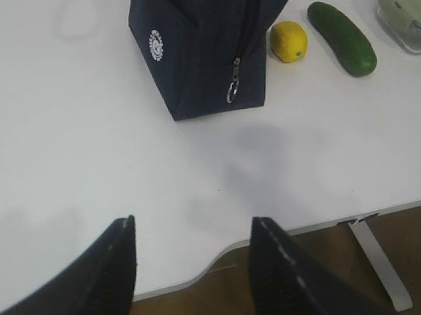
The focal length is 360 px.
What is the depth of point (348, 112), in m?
0.443
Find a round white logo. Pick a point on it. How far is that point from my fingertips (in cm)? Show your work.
Where the fingertips would meet: at (193, 243), depth ≈ 12.0 cm
Round white logo: at (155, 45), depth ≈ 40.1 cm
Forward = object depth - fingertip depth = 40.1 - 12.0 = 28.1 cm
Right of the fingertips ≈ -3.6 cm
Down from the fingertips ≈ -14.7 cm
Distance = √(forward² + right² + down²) = √(28.1² + (-3.6)² + (-14.7)²) = 31.9 cm
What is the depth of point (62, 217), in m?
0.325
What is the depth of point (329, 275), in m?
0.089
